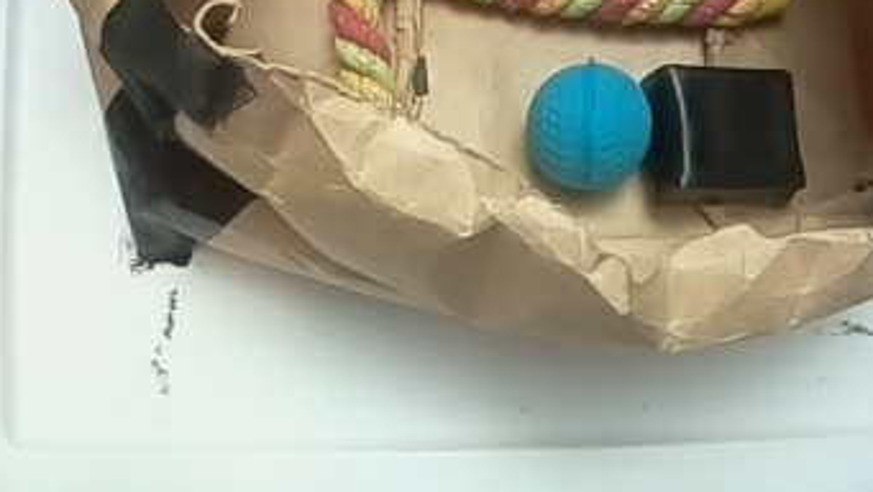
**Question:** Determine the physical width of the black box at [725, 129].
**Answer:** About 4.8 centimeters.

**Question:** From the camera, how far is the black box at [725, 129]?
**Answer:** The camera is 26.9 centimeters from the black box at [725, 129].

